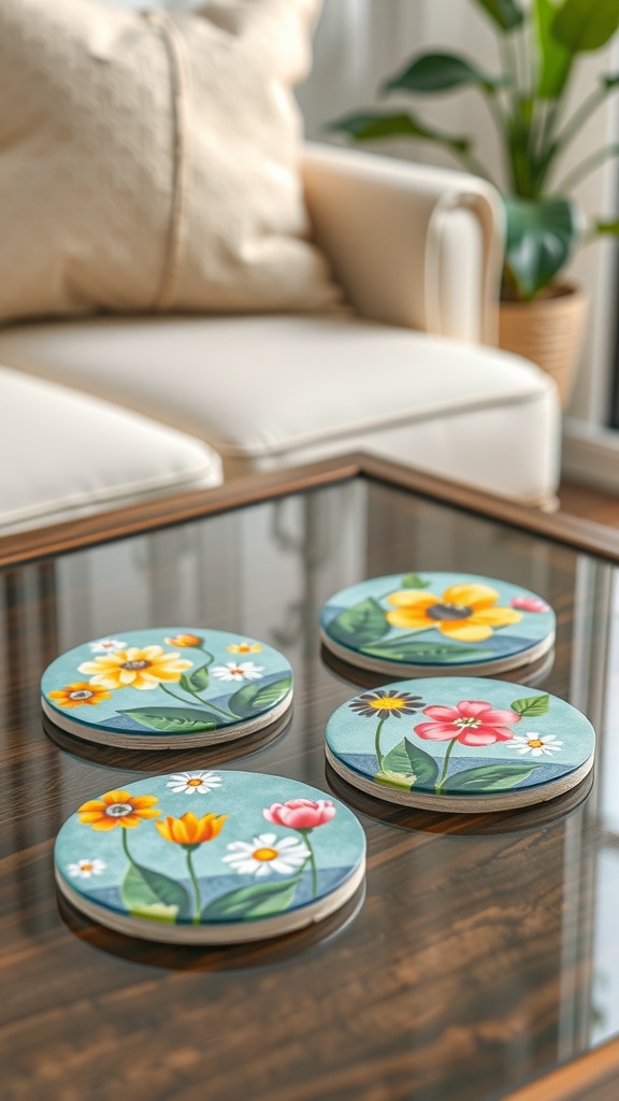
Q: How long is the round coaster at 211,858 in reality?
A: ~100 mm
